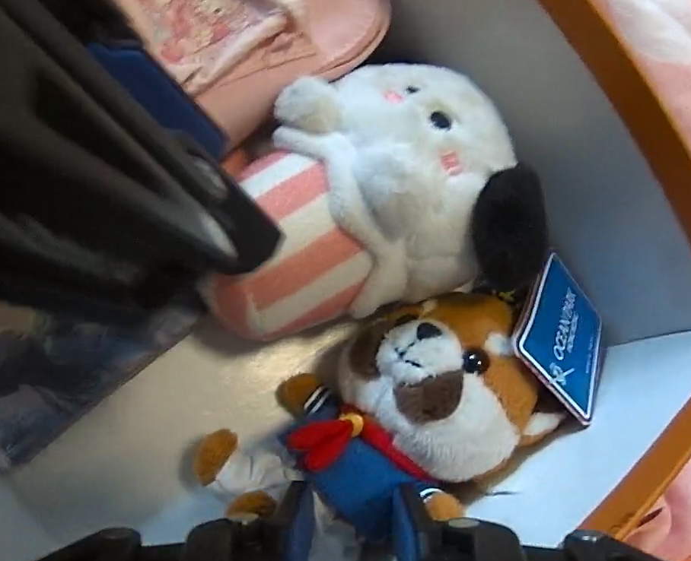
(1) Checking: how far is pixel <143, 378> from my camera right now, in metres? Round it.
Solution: Approximately 0.18 m.
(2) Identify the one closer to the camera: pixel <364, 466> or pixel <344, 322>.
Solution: Pixel <364, 466> is the nearer one.
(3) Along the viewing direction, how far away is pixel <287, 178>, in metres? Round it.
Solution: Maybe 0.16 m.
